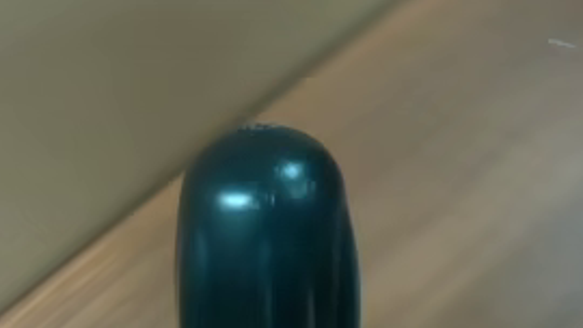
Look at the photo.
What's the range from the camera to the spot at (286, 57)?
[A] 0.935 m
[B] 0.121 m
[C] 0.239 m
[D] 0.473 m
[D] 0.473 m
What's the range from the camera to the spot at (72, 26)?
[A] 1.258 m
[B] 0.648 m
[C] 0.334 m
[C] 0.334 m
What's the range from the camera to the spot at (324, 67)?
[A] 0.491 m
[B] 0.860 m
[A] 0.491 m
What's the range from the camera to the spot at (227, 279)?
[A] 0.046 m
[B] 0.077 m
[B] 0.077 m
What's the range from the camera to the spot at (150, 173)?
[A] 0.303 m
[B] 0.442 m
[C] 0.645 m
[B] 0.442 m
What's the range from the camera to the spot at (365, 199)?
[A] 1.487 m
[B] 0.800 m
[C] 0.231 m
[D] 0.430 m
[D] 0.430 m
